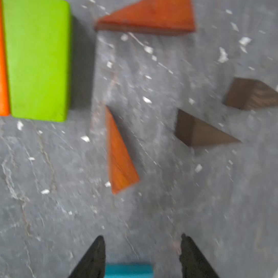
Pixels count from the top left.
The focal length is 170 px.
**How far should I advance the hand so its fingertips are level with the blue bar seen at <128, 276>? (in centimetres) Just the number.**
6.2

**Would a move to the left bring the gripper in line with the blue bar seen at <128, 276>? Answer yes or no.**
yes

